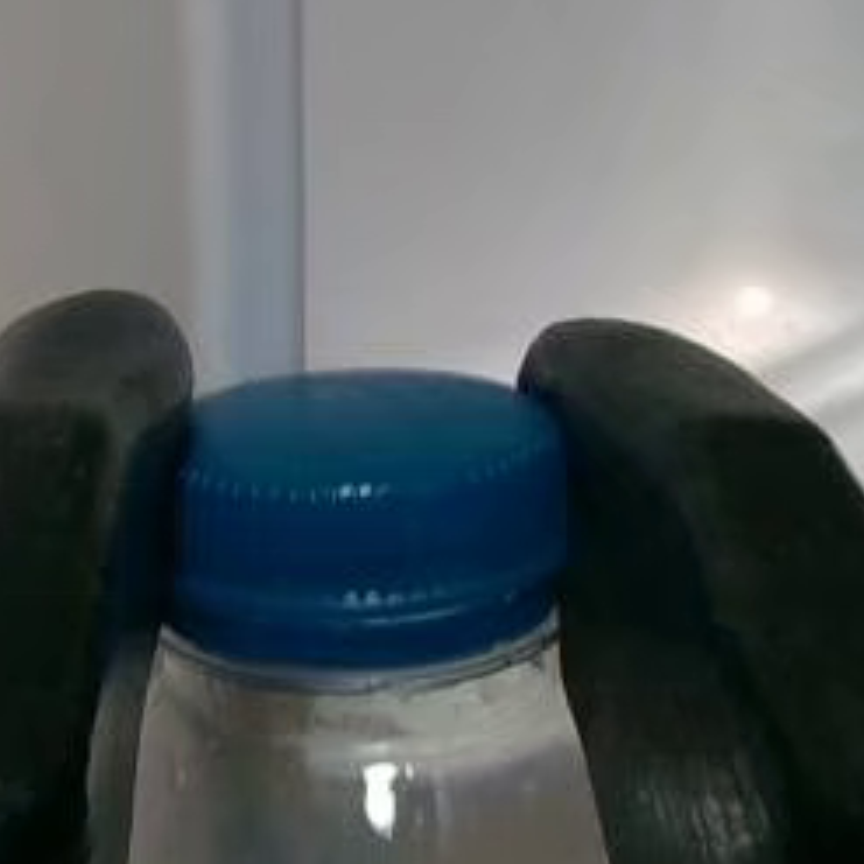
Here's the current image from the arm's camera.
the blue cap depth estimate (m)	0.08
